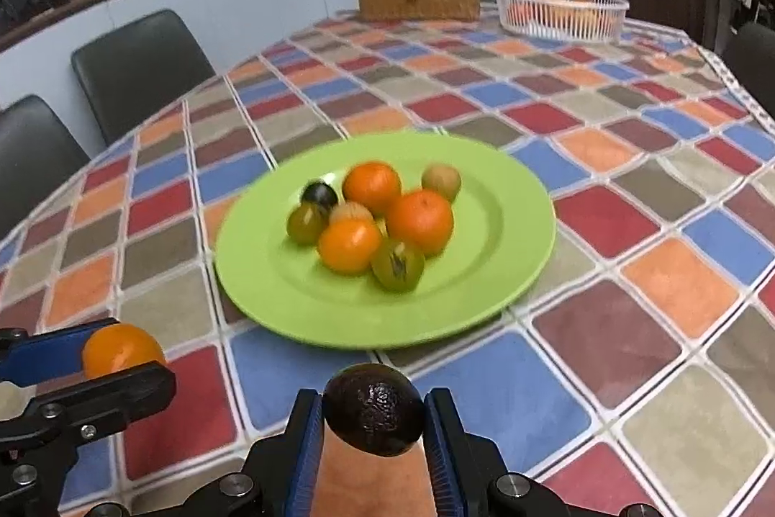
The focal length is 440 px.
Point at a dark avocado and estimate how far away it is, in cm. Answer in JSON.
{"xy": [373, 411], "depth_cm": 10.8}
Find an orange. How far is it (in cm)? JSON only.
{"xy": [119, 350], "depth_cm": 13.5}
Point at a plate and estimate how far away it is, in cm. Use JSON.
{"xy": [518, 247], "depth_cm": 24.4}
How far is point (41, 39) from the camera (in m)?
0.695
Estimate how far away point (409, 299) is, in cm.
23.7
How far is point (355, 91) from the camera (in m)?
0.504
